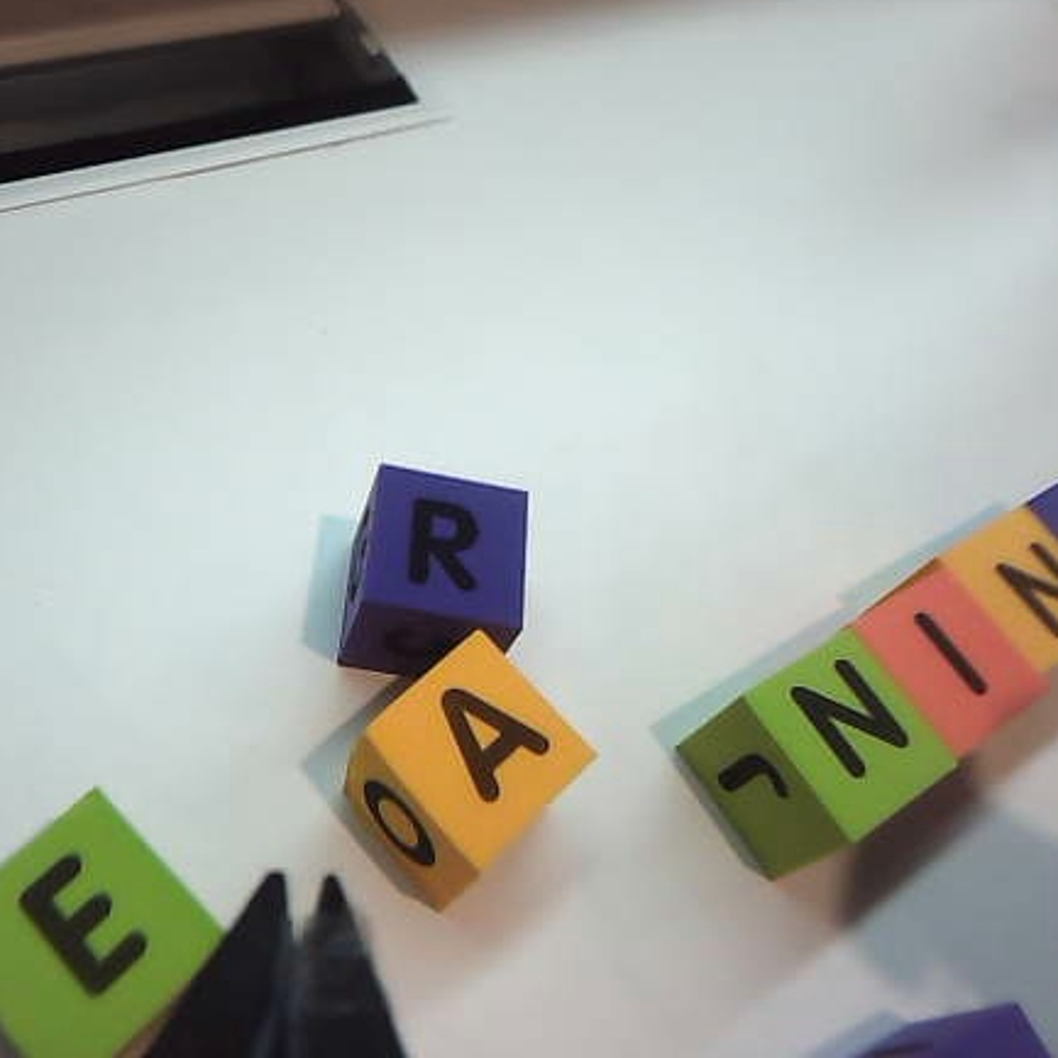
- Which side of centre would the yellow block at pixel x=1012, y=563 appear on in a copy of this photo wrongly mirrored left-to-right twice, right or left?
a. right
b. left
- a
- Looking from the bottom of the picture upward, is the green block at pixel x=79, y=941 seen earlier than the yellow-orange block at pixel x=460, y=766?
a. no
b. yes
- b
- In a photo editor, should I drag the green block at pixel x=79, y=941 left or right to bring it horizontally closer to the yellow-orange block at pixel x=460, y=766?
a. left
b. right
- b
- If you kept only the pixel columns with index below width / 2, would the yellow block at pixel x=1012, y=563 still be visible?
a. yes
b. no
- b
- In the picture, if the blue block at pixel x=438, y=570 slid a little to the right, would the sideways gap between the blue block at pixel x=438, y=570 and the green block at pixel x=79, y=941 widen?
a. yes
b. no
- a
